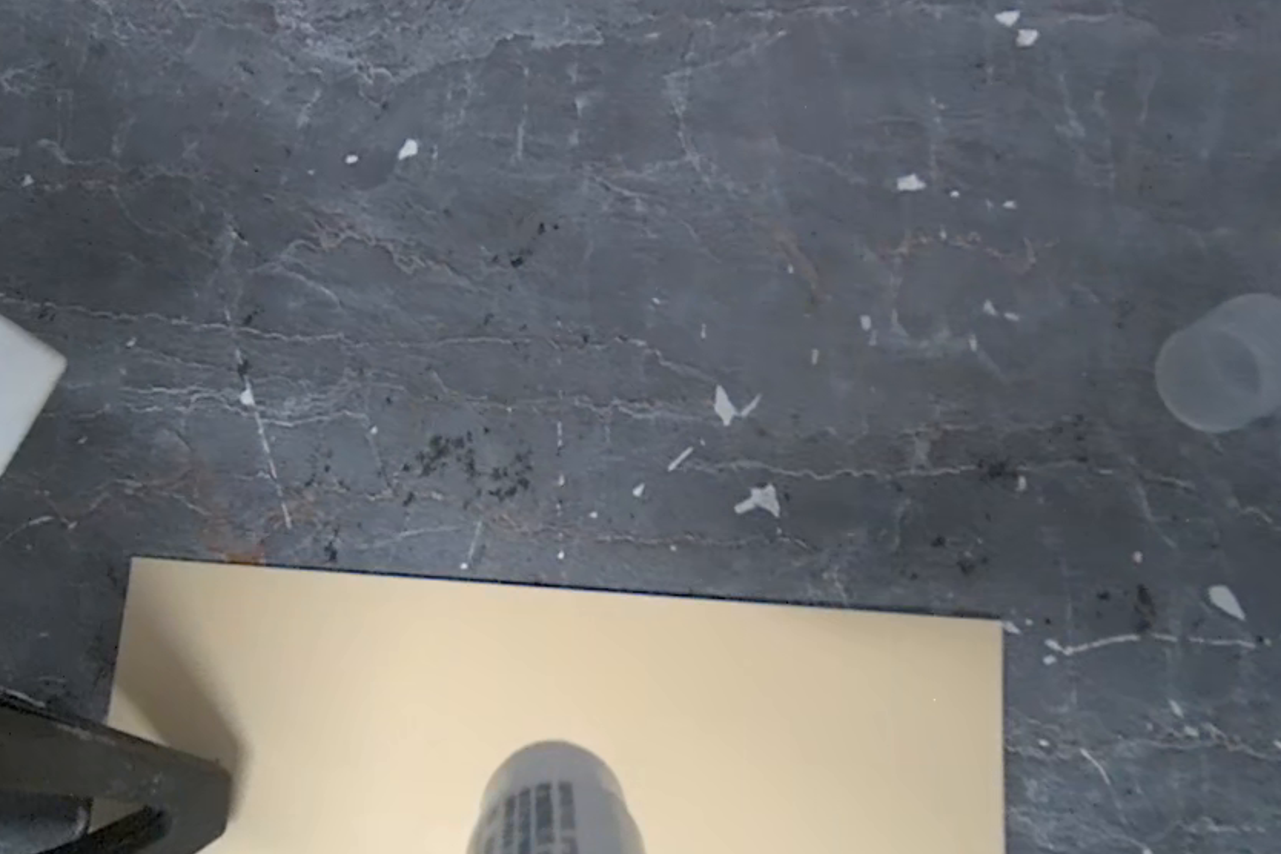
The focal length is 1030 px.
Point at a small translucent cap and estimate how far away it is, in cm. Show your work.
Location: (1234, 360)
Endpoints: (1204, 314), (1272, 415)
Span in pixels = √((1272 - 1204)² + (415 - 314)²) = 122 px
Actual span ≈ 2.8 cm
Depth = focal length × actual span / span in pixels = 1030 × 2.8 / 122 = 23.6 cm
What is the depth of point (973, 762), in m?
0.242
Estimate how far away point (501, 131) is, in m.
0.289
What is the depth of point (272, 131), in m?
0.295
